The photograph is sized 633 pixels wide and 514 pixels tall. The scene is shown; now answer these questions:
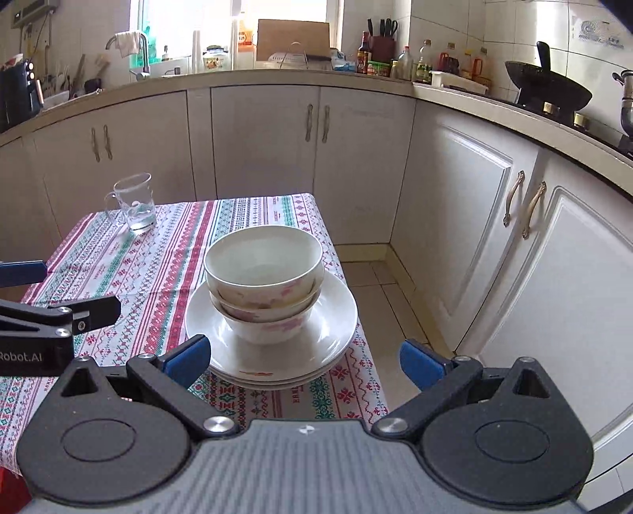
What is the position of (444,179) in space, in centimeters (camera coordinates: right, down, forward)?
(45.2, -30.3, 86.1)

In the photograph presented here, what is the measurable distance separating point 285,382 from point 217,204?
462 mm

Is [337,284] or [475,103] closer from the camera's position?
[337,284]

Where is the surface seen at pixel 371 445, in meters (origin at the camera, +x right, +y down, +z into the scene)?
(0.013, 0.033, 0.049)

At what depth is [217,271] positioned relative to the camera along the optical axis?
276mm

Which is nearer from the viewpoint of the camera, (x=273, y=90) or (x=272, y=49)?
(x=273, y=90)

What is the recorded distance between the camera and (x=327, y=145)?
1037 millimetres

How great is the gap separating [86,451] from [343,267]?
1.348 metres

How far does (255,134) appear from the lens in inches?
38.43

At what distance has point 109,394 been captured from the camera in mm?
59

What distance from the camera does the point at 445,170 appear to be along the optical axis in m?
0.847

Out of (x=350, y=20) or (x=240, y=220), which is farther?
(x=350, y=20)

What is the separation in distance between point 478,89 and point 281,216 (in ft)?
3.605

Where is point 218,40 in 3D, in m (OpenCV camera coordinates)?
(-0.420, -1.113, 1.046)

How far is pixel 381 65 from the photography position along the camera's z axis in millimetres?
1091

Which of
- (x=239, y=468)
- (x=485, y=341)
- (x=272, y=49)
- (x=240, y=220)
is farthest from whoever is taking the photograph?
(x=272, y=49)

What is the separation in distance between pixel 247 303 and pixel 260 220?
1.099 feet

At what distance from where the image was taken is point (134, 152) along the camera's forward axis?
3.026 feet

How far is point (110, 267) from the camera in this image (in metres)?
0.426

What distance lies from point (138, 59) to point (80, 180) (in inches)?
27.82

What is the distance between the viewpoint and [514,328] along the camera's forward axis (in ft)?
1.945

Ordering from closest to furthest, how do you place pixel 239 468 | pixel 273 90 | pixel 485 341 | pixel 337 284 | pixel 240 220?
1. pixel 239 468
2. pixel 337 284
3. pixel 240 220
4. pixel 485 341
5. pixel 273 90

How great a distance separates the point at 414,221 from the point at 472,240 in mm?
379
